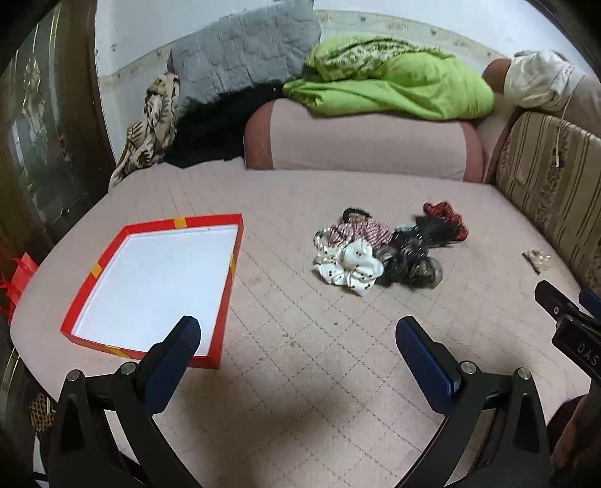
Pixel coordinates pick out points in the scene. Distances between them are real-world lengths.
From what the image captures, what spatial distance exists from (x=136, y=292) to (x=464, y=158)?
2.954 ft

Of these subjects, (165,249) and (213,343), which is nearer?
(213,343)

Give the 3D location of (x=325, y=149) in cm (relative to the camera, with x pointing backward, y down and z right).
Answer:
(-62.0, -29.4, 7.7)

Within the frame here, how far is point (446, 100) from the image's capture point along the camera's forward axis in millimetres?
488

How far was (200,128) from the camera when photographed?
659mm

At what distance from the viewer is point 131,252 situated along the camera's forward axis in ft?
1.150

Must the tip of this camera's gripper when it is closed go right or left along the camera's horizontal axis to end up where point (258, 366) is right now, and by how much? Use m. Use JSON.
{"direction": "left", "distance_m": 0.041}

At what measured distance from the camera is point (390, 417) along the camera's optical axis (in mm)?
161

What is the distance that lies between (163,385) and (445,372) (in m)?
0.102

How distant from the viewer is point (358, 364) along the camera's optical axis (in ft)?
0.688

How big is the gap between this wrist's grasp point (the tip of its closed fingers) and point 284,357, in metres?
0.118

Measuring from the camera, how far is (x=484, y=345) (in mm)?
199

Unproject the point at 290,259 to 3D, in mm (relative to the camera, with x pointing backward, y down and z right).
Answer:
(-341, 13, -13)

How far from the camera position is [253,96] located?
0.634 meters

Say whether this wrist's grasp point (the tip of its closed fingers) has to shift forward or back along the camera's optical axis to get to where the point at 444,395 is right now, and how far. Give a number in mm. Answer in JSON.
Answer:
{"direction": "back", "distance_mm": 75}

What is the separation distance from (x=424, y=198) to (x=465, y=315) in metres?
0.332

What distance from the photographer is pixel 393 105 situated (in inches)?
20.99

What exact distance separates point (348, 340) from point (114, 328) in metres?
0.303

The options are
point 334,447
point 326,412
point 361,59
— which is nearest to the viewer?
point 334,447

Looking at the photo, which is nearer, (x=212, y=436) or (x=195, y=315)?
(x=212, y=436)

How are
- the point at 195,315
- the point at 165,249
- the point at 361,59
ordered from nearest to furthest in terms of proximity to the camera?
the point at 195,315
the point at 165,249
the point at 361,59

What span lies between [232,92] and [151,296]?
0.721 m

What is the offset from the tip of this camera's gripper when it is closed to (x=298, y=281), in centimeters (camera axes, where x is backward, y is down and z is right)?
(-17.7, 0.6, -0.1)

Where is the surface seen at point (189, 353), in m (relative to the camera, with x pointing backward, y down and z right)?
(-0.090, 0.047, -0.050)

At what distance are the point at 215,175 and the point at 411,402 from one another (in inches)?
26.52

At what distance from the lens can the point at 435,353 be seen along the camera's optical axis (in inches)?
2.78
